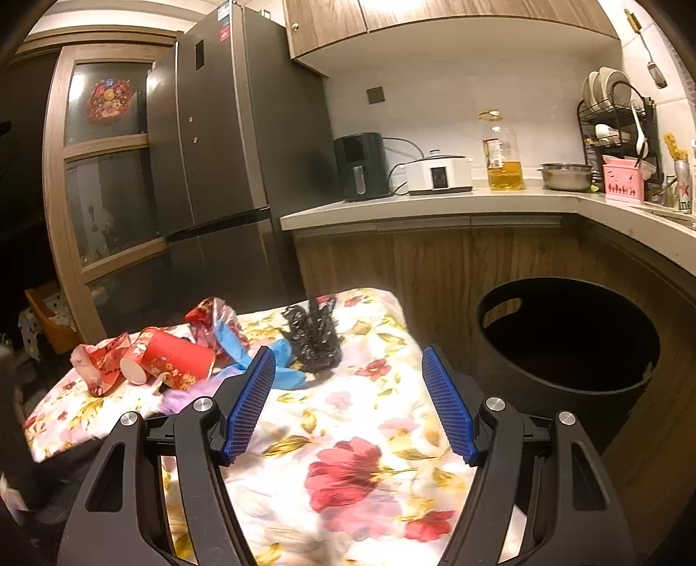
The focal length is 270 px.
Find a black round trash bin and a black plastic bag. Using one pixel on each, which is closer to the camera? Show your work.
Black round trash bin: at (564, 345), depth ≈ 27.8 cm
Black plastic bag: at (312, 337), depth ≈ 35.5 cm
Compare the depths: 27.8 < 35.5
Closer: black round trash bin
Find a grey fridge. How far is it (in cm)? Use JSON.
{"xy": [240, 130], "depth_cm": 72.1}
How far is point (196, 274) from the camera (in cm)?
108.3
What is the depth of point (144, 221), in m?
1.101
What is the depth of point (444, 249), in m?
0.754
